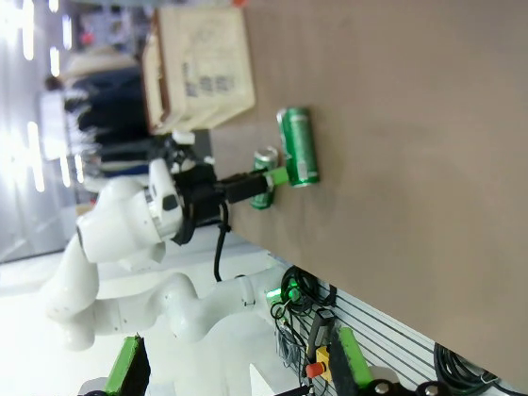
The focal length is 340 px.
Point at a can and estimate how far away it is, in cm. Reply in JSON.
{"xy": [294, 118], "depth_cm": 52.2}
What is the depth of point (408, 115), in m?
0.343
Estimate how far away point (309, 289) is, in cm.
88.2
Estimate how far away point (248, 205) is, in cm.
90.4
